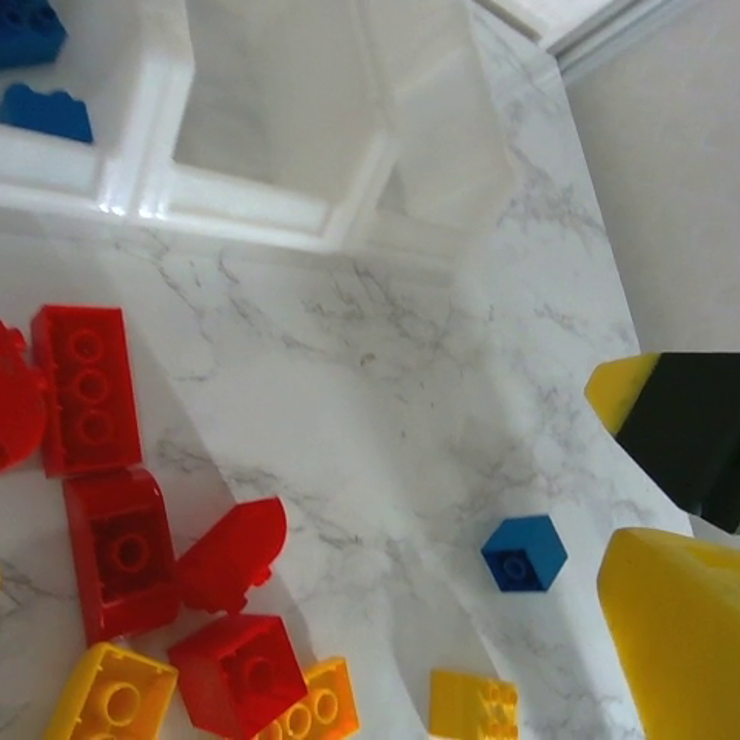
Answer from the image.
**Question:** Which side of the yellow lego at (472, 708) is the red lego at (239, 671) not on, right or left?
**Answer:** right

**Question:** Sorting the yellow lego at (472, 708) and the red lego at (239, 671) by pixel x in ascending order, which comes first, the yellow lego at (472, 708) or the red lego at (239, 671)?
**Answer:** the red lego

